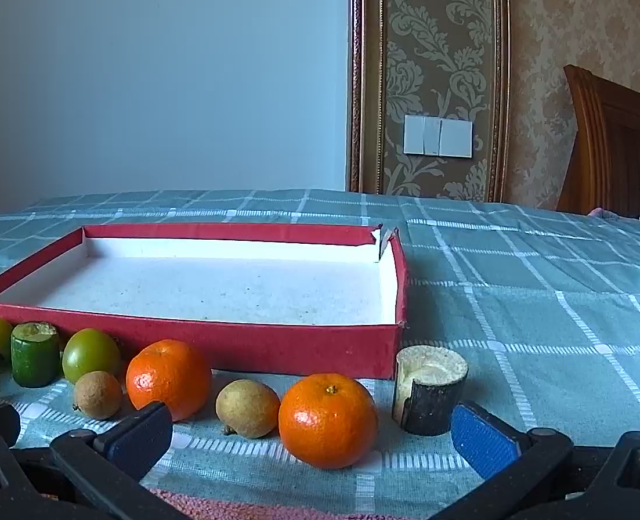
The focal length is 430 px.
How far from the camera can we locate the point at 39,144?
843 mm

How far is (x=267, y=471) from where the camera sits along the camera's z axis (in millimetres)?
168

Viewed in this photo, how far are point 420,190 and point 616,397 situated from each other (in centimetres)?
79.0

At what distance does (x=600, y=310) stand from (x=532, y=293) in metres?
0.066

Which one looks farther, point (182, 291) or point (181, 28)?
point (181, 28)

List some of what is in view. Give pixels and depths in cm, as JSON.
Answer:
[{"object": "shallow red box", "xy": [213, 342], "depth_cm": 22.5}, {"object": "table", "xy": [520, 275], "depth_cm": 39.0}, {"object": "brown round fruit", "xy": [248, 408], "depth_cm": 17.9}, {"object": "small orange", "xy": [329, 420], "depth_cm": 16.0}]

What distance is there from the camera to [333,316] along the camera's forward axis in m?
0.302

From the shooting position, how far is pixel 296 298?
329 mm

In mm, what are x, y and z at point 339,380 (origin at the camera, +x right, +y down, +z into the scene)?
(8, 51, 178)

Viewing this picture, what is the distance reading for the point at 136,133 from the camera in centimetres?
88.1

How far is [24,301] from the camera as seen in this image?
305 millimetres

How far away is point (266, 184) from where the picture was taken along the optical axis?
95.7 cm

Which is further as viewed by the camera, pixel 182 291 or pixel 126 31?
pixel 126 31

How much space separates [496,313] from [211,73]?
0.798 m

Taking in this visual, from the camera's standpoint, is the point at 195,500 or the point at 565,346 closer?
the point at 195,500

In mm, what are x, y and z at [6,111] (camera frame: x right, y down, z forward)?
(-741, -379, 797)

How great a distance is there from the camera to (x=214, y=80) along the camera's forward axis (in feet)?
2.851

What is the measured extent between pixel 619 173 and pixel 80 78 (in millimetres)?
1379
